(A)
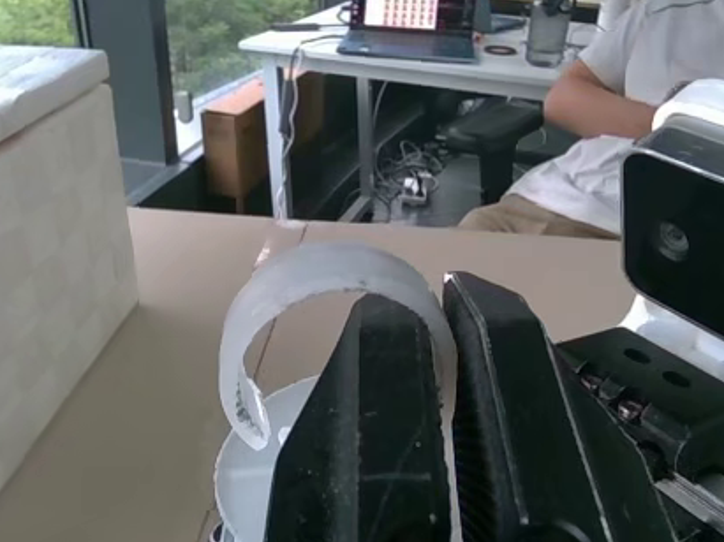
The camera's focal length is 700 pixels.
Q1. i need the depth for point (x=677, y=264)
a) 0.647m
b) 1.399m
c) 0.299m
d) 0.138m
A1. d

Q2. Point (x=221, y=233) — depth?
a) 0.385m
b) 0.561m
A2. b

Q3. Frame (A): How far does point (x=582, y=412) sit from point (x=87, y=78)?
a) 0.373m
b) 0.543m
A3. a

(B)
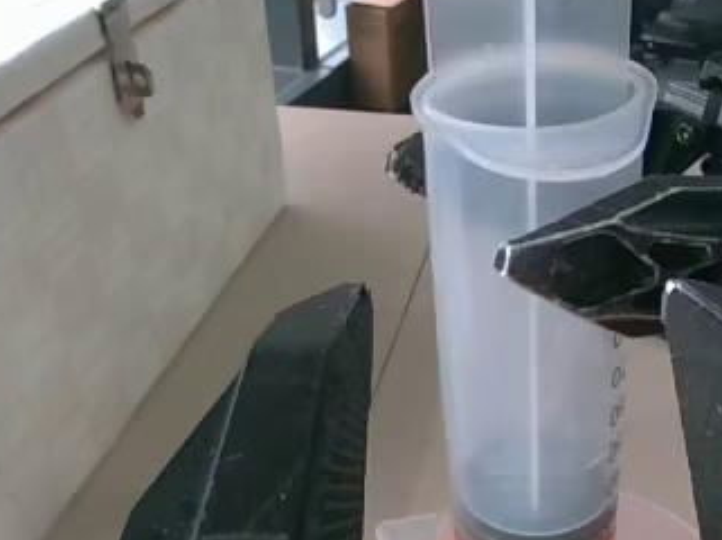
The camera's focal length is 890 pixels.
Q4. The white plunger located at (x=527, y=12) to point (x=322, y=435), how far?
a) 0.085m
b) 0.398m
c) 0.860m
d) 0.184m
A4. a

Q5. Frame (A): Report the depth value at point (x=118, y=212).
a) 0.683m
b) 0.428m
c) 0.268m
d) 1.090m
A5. b

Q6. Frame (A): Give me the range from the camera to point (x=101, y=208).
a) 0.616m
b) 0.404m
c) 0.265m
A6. b

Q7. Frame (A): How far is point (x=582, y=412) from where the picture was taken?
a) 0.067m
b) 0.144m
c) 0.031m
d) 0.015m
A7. a

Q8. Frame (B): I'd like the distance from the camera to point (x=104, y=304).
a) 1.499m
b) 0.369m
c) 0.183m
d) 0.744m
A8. b

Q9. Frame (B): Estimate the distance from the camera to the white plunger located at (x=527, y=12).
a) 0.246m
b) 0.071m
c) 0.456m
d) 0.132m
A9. d

